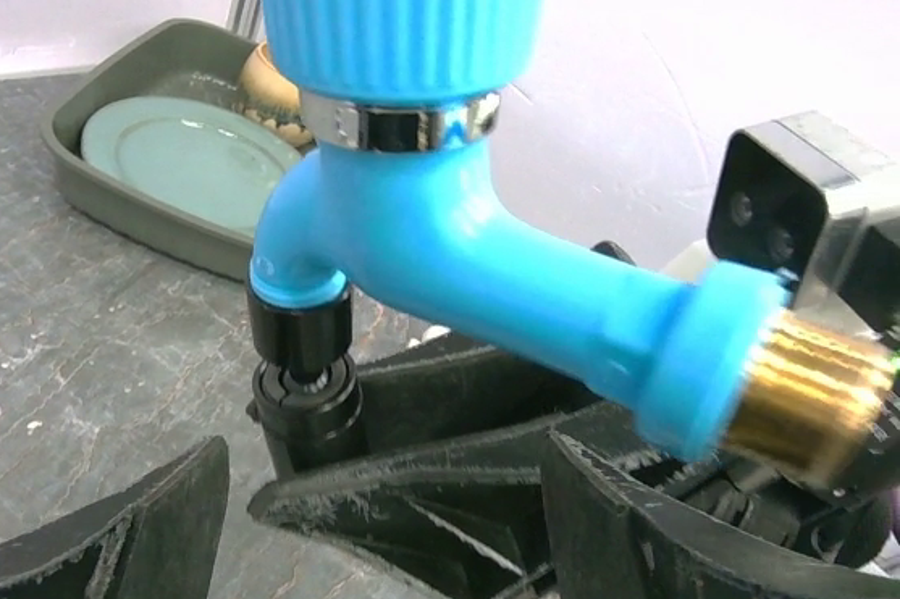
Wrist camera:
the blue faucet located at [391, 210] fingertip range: 73 millimetres
